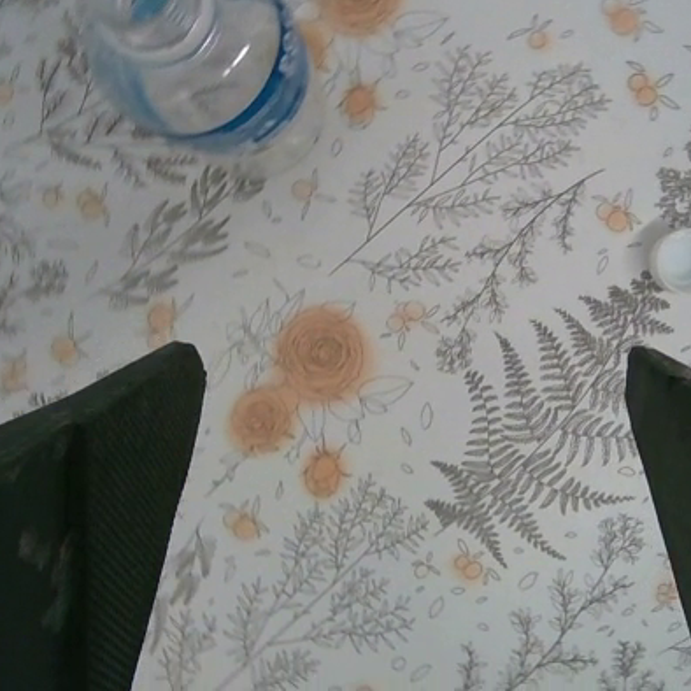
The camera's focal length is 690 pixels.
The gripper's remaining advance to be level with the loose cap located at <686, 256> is 12.9 centimetres.
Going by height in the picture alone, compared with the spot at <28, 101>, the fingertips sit lower.
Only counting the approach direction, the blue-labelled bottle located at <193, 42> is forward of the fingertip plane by 8.5 centimetres.
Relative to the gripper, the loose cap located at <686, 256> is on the right.
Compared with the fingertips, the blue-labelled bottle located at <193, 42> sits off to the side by 6.0 centimetres left.
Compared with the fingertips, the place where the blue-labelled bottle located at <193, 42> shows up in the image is higher.
